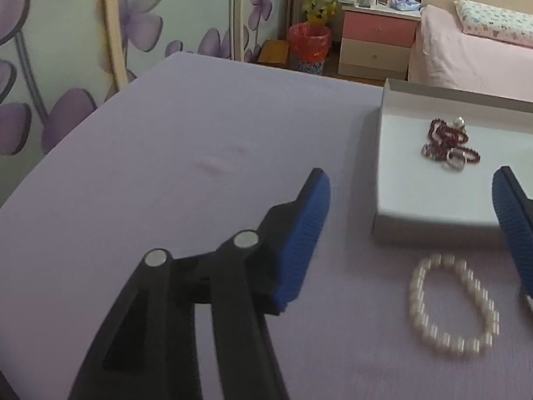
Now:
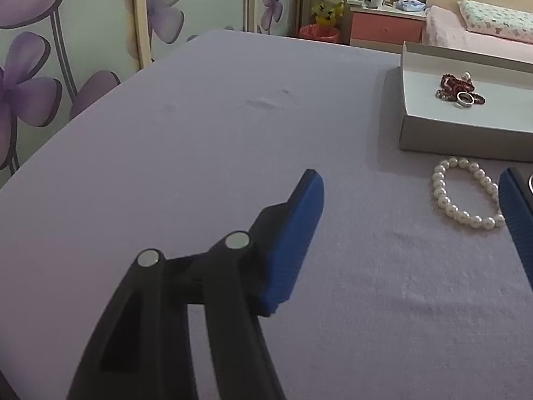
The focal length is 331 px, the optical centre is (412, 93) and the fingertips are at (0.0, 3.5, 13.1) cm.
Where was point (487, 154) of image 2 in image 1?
[479, 242]
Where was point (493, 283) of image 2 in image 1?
out of view
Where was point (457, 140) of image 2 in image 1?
[442, 235]
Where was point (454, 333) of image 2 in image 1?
out of view
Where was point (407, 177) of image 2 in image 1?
[378, 284]
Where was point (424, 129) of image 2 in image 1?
[401, 227]
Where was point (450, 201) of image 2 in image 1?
[428, 321]
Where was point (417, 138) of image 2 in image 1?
[392, 235]
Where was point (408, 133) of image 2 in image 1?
[381, 230]
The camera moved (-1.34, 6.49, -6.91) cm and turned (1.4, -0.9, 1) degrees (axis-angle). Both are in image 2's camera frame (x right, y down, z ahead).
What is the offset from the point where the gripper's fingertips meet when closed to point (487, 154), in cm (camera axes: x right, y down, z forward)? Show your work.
Same point in image 1: (479, 242)
Lens distortion: too large to triangulate
Depth ~ 29.3 cm
Right of the camera ~ 6.9 cm
Down from the camera ~ 5.5 cm
From the fingertips = (right, down, depth) - fingertips = (6.9, 5.5, 29.3) - (0.0, 3.5, 13.1) = (6.9, 2.0, 16.2) cm
Would closing now pinch that exact spot? no
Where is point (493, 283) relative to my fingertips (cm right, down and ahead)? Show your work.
Same point in image 1: out of view, so can't triangulate
Depth ~ 17.6 cm
Right of the camera ~ 5.0 cm
Down from the camera ~ 11.8 cm
From the fingertips = (right, down, depth) - fingertips = (5.0, 11.8, 17.6) - (0.0, 3.5, 13.1) = (5.0, 8.3, 4.5) cm
Would closing now pinch that exact spot? no
